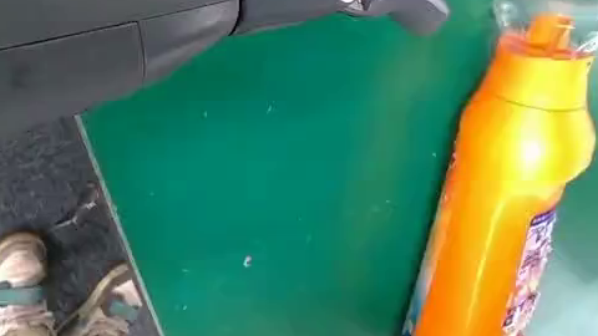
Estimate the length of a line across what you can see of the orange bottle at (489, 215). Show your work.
Actual span: about 6.8 cm
Endpoints: (439, 202), (552, 233)
Span in the image = sqrt((552 - 439)^2 + (233 - 202)^2) = 117 px
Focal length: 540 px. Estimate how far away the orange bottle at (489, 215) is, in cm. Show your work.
Depth = focal length * actual span / span in the image = 540 * 6.8 / 117 = 31.4 cm
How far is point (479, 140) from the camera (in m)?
0.30
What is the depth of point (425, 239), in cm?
36.0
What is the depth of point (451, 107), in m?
0.32
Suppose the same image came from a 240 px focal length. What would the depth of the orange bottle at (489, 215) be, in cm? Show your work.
Depth = focal length * actual span / span in the image = 240 * 6.8 / 117 = 13.9 cm
